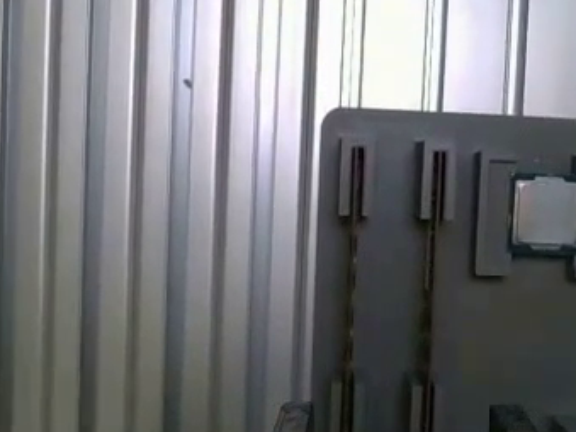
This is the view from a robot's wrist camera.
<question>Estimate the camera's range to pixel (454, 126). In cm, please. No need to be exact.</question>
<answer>31 cm</answer>
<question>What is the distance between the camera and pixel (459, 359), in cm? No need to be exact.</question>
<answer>31 cm</answer>
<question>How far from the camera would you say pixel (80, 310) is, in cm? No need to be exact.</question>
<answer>33 cm</answer>
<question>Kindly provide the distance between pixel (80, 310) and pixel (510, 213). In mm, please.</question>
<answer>206 mm</answer>
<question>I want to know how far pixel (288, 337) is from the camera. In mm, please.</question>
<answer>322 mm</answer>
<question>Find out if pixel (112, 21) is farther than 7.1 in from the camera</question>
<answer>yes</answer>
